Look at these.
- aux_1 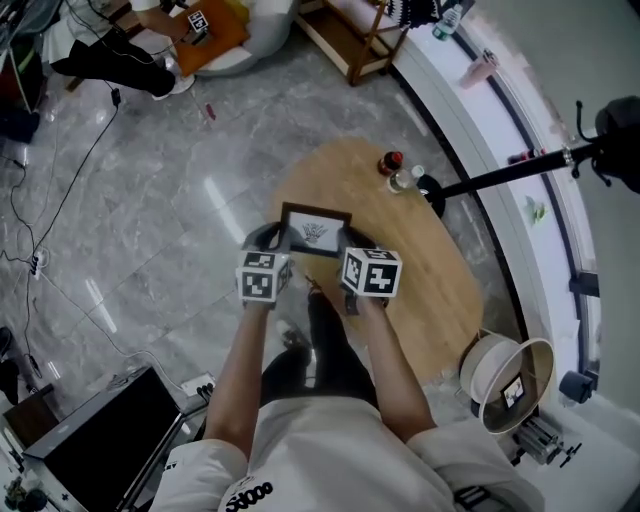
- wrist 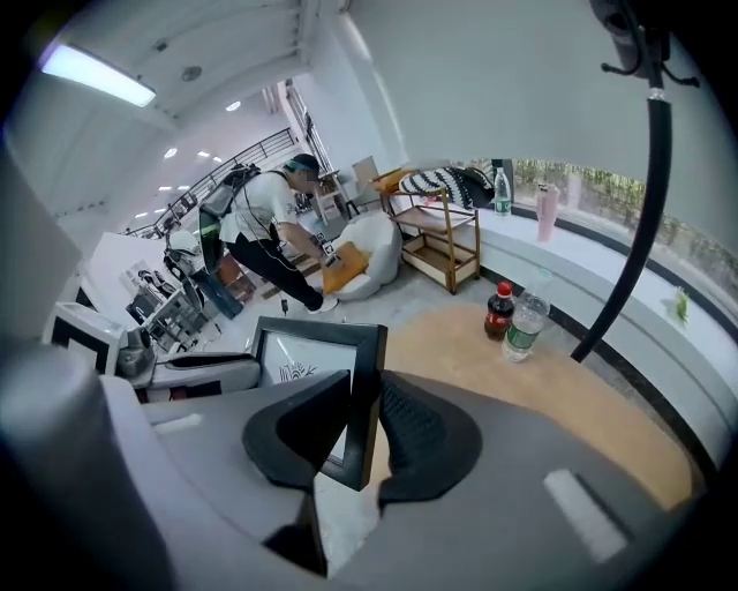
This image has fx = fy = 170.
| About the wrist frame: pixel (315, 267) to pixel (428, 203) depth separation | 68cm |
